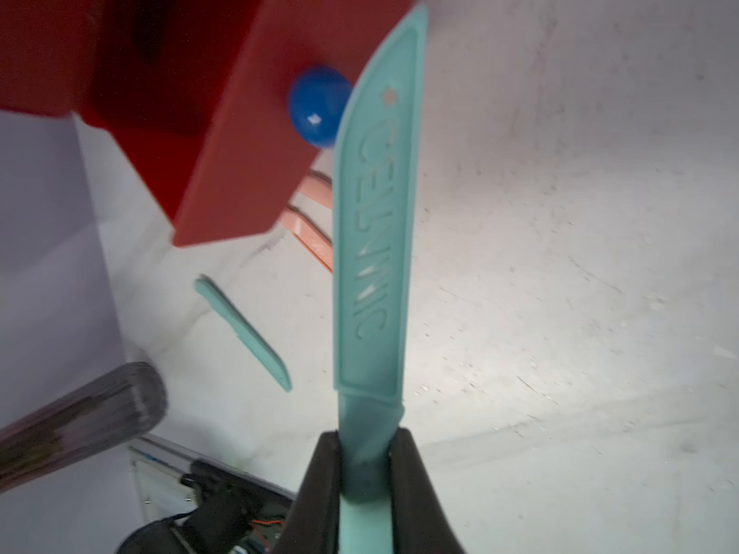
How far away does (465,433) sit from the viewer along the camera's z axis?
0.818 feet

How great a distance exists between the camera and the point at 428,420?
0.263 metres

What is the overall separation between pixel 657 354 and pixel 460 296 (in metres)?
0.115

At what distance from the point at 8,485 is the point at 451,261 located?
20.73 inches

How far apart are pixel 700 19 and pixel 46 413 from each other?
0.675 meters

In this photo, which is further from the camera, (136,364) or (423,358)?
(136,364)

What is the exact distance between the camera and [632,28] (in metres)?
0.168

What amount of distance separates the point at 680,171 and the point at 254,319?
0.357m

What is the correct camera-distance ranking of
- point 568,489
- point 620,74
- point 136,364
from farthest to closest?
point 136,364, point 568,489, point 620,74

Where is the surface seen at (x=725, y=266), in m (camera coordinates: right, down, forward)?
(0.186, -0.005, 0.167)

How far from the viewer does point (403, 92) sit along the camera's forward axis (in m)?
0.080

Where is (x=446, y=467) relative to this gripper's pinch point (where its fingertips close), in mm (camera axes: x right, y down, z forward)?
(65, 98, 166)

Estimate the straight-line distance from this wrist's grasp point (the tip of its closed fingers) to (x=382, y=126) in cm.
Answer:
8.8

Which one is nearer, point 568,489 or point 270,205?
point 270,205

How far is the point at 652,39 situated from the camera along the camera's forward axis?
16.5 cm

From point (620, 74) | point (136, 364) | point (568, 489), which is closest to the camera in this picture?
point (620, 74)

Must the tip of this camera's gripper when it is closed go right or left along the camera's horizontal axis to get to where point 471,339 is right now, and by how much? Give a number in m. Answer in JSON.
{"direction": "right", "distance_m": 0.077}

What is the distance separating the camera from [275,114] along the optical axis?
0.140 m

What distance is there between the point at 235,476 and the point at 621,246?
1.555 feet

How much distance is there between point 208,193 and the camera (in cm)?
14.7

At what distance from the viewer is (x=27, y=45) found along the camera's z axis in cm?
13.3

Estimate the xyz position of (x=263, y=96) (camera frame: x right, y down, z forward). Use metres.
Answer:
(-0.045, -0.072, 0.129)

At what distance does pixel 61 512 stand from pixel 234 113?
0.705m

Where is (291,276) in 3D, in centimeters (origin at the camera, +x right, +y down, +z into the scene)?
(-7.9, -0.1, 31.0)

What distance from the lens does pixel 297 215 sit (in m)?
0.289

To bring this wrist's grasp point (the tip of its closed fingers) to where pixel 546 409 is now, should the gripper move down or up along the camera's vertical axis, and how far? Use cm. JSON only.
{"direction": "down", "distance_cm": 3.6}

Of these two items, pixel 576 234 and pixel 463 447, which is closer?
pixel 576 234
